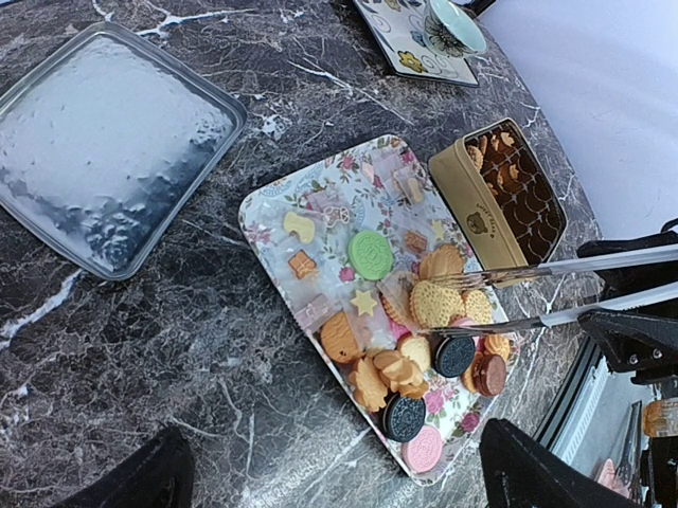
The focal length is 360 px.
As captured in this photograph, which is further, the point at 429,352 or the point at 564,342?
the point at 564,342

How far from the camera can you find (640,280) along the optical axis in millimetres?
198

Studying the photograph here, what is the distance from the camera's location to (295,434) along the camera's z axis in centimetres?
24.7

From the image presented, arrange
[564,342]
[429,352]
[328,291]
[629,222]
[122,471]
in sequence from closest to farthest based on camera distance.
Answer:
[122,471], [328,291], [429,352], [564,342], [629,222]

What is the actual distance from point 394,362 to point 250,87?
27.5 cm

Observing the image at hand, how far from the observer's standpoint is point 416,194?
1.215 ft

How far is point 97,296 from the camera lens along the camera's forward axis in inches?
8.15

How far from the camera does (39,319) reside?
18.2 cm

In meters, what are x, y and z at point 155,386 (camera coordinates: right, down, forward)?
(-0.115, 0.087, 0.210)

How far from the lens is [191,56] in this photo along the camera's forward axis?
0.291 meters

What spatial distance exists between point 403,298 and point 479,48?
413 millimetres

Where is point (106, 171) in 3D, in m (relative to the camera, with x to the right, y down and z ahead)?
(-0.163, -0.061, 0.227)

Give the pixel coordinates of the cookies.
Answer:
(431, 303)

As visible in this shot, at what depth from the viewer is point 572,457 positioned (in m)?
0.414

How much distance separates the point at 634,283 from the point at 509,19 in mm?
846

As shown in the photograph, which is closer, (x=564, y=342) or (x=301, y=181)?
(x=301, y=181)

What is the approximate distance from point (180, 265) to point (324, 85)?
246 mm

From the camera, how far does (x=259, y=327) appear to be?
25.8cm
